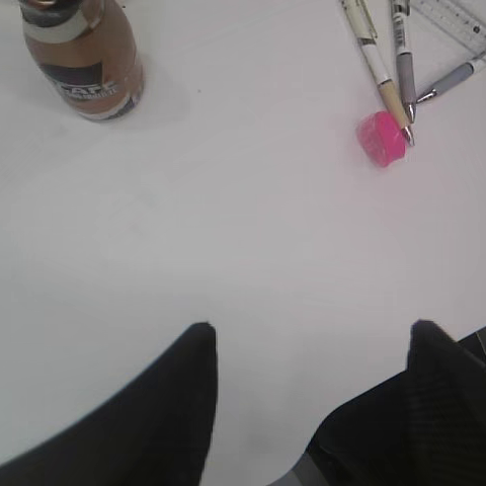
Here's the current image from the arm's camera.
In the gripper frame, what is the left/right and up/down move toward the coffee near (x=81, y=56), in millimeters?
Move 121 mm to the left and 62 mm up.

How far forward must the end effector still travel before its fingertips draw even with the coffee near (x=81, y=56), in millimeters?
177 mm or so.

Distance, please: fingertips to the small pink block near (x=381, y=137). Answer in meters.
I estimate 0.264 m.

